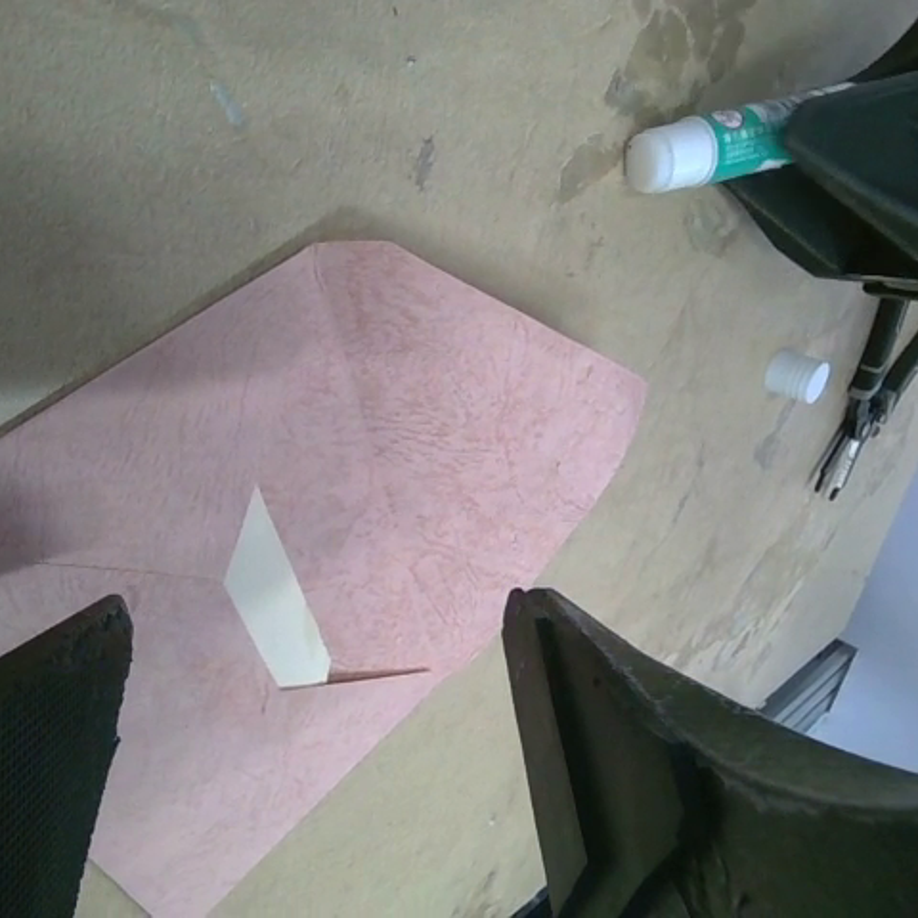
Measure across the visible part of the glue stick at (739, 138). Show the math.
True span ≈ 1.8 cm
Opposite edges: (733, 109), (747, 172)
Span in pixels = √((747 - 733)² + (172 - 109)²) = 65 px
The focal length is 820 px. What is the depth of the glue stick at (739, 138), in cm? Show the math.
Distance from the camera = focal length · true span / span in pixels = 820 · 1.8 / 65 = 22.7 cm
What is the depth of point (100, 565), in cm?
16.8
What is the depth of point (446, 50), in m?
0.177
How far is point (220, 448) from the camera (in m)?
0.177
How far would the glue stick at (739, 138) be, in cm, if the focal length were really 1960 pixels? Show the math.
Distance from the camera = focal length · true span / span in pixels = 1960 · 1.8 / 65 = 54.3 cm
